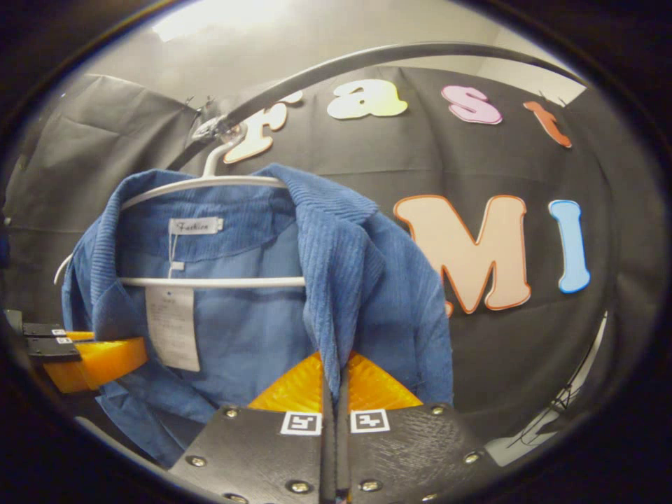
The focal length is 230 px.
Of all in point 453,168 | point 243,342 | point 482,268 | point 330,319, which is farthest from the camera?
point 453,168

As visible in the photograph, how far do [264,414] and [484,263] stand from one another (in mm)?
496

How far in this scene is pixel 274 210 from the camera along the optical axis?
0.18m

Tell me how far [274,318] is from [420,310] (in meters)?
0.11

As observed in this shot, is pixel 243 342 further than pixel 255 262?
No

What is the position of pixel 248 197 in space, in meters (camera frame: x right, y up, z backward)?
(-0.075, 0.053, -0.177)

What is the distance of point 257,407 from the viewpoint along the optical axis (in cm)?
6.9

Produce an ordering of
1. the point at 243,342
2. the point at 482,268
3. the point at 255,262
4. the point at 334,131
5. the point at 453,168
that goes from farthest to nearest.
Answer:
the point at 334,131 → the point at 453,168 → the point at 482,268 → the point at 255,262 → the point at 243,342

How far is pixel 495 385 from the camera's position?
36.0 centimetres

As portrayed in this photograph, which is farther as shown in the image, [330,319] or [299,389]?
[330,319]

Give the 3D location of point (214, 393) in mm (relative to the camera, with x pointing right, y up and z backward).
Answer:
(-100, -131, -130)

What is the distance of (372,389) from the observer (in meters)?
0.09

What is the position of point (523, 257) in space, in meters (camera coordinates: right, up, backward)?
(0.448, -0.012, -0.396)

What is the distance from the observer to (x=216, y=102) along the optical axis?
2.165 feet

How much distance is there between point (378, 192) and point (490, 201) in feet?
0.91

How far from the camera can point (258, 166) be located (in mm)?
538

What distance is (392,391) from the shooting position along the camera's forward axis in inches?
3.27

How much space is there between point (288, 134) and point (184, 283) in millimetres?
573

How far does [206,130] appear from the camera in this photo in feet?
0.55

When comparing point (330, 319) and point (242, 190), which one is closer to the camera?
point (330, 319)

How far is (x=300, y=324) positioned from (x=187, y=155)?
0.24 metres

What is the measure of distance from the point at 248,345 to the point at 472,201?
524 millimetres

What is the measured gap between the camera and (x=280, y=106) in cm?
56.3
